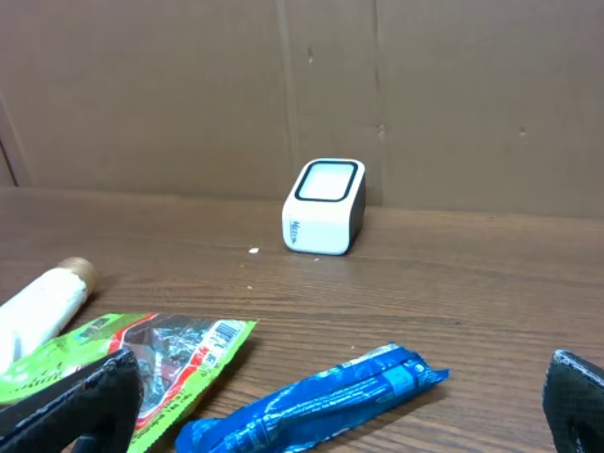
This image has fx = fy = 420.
Does the blue wrapper lie on the left-hand or right-hand side of the gripper?
left

does the gripper need to shift right to line up with the white tube
Write 1 for yes and 0 for no.
0

Based on this wrist cam shot, is the green snack bag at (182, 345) left of where the TCP is now? Write 1 for yes and 0 for no.
1

What advance is still needed to bring the fingertips level with the blue wrapper in cm?
roughly 12.3cm

